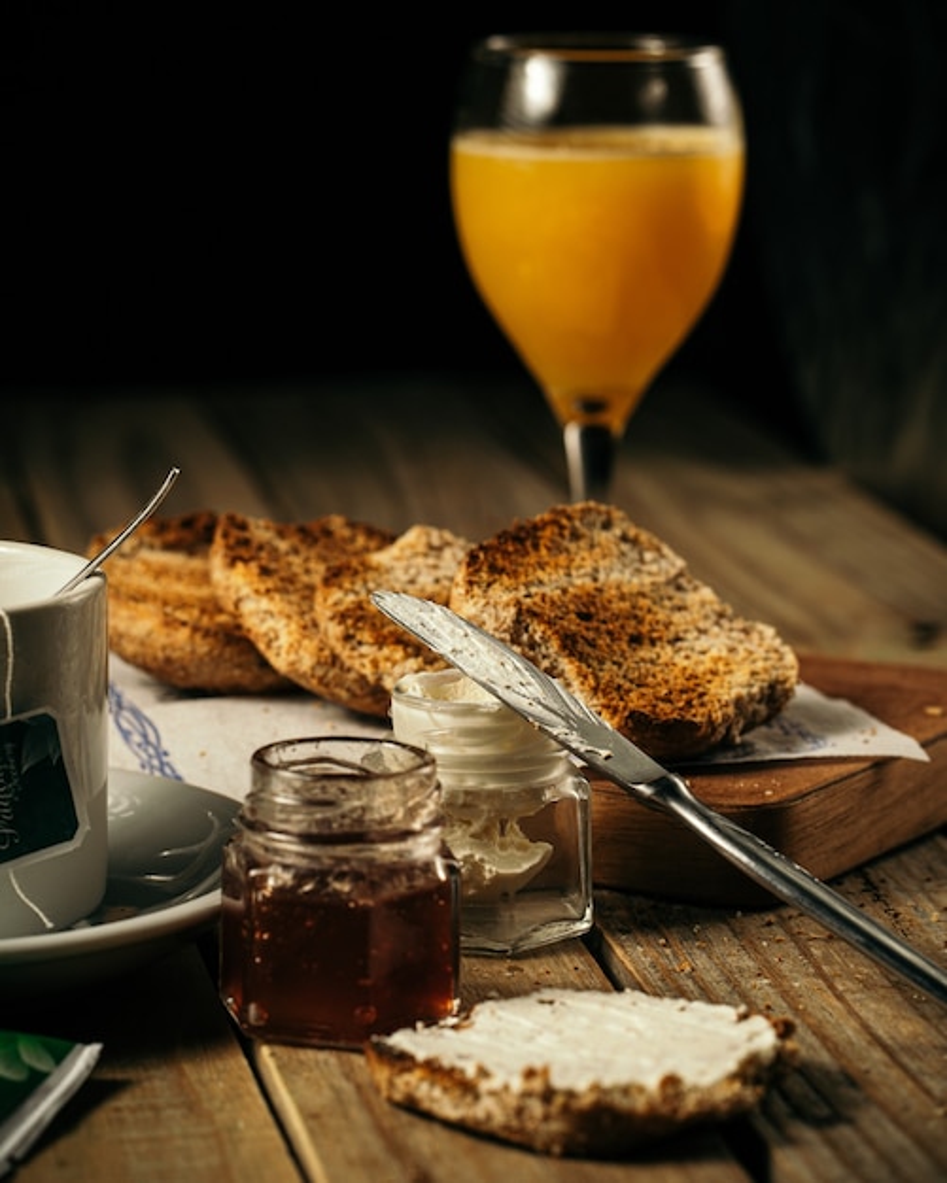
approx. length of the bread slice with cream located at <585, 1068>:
7.5 centimetres.
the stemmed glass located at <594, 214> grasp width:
8.4 centimetres.
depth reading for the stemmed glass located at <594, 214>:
91.2 centimetres.
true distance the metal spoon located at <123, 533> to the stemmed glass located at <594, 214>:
33.6 centimetres.
